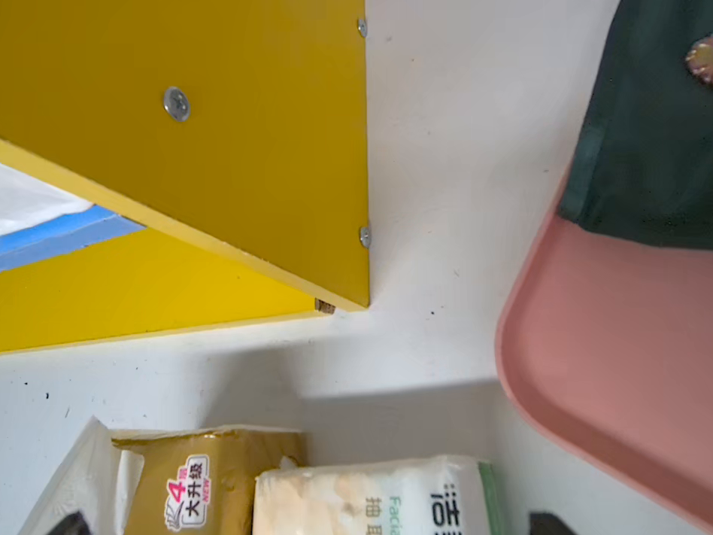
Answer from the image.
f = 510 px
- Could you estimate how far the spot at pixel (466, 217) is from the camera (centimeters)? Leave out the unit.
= 24.9
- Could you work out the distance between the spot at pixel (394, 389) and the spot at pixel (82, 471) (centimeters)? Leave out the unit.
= 13.7
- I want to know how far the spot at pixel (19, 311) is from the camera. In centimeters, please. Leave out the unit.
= 40.6
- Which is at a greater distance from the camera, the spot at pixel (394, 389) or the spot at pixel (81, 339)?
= spot at pixel (81, 339)
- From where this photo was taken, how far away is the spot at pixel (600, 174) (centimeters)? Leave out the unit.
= 20.1
